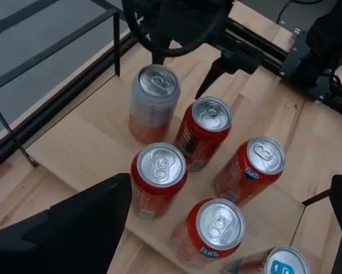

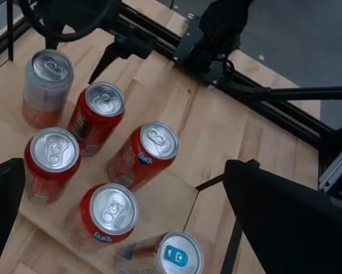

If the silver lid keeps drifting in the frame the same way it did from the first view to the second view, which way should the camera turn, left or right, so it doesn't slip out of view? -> Left.
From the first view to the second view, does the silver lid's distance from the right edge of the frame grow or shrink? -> Grow.
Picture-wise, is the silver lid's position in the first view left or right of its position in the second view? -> Right.
